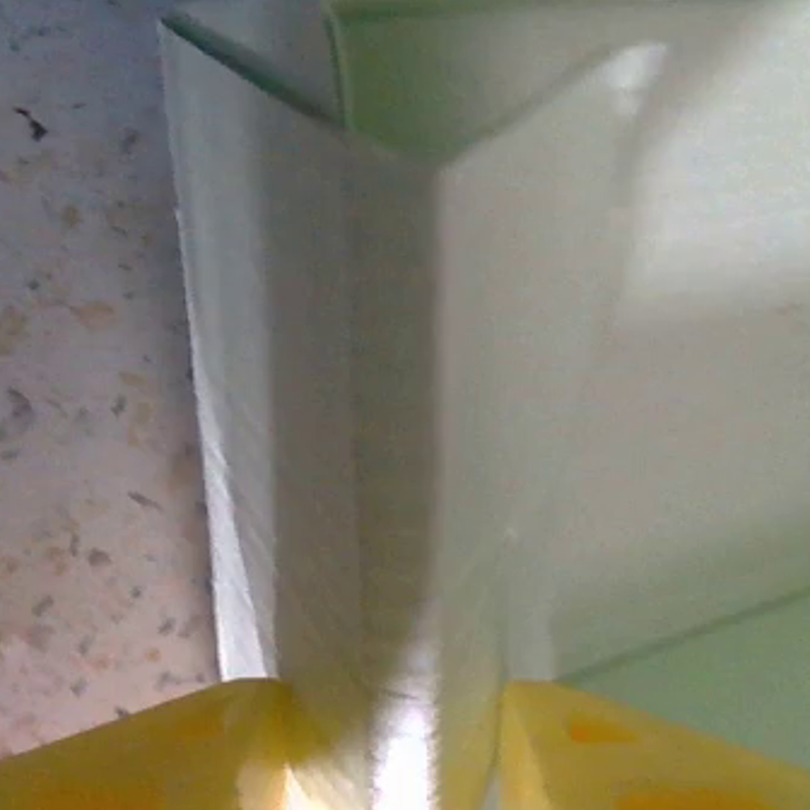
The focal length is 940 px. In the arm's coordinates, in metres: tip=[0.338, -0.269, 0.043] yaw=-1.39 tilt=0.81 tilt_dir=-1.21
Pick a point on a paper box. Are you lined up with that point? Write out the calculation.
Paper box: pixel (654, 239)
Where the gripper would land, going straight down: (391, 726)
Gap right in the picture ≈ 0.047 m
Gap up in the picture ≈ 0.041 m
Picture right, in the arm's axes = (cos(yaw), sin(yaw)) = (cos(-1.39), sin(-1.39)) = (0.180, -0.984)
Picture up, in the arm's axes = (-sin(yaw), cos(yaw)) = (0.984, 0.180)
Move = gap right · picture right + gap up · picture up = 0.047 · (0.180, -0.984) + 0.041 · (0.984, 0.180) = (0.049, -0.039) m
Target = tip + move = (0.338, -0.269) + (0.049, -0.039) = (0.387, -0.308) m
Length of the move = √(0.049² + (-0.039)²) = 0.063 m
Lined up (within 0.02 m)? 0.063 ≥ 0.02, so no
